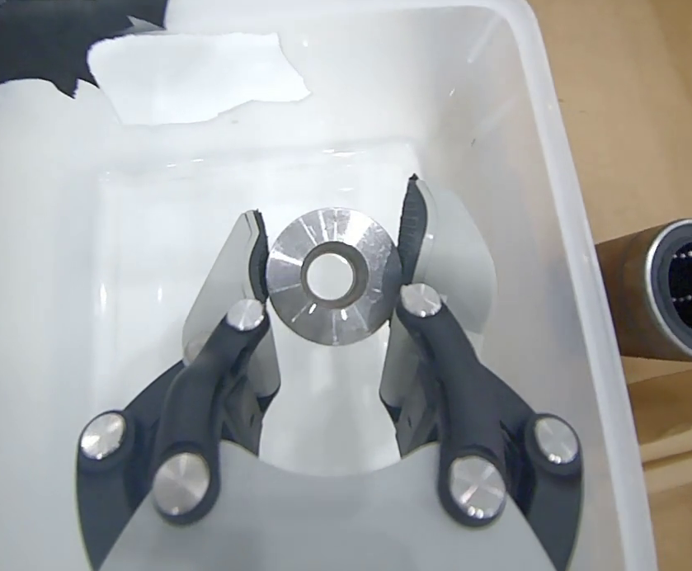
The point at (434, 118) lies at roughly 7.1 inches from the camera.
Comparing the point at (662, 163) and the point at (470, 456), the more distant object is the point at (662, 163).
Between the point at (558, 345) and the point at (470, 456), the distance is 2.7 inches.
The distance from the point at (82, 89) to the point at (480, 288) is 5.9 inches.
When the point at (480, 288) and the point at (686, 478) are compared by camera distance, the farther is the point at (686, 478).
